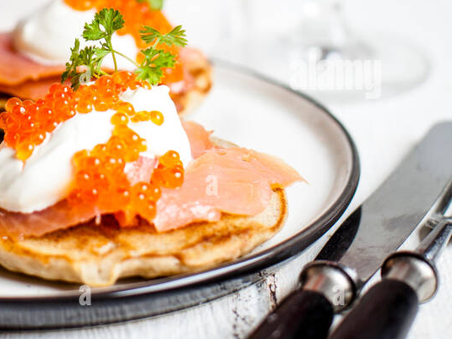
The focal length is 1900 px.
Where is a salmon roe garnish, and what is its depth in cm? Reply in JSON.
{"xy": [107, 155], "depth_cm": 45.8}
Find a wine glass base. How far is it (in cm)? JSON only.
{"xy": [336, 64], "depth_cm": 61.2}
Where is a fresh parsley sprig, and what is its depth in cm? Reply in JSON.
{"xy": [106, 46], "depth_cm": 48.4}
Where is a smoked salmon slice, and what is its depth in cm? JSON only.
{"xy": [176, 205], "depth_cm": 46.1}
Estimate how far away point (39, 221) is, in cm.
45.9
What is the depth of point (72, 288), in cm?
45.0
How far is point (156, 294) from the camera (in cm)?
43.9
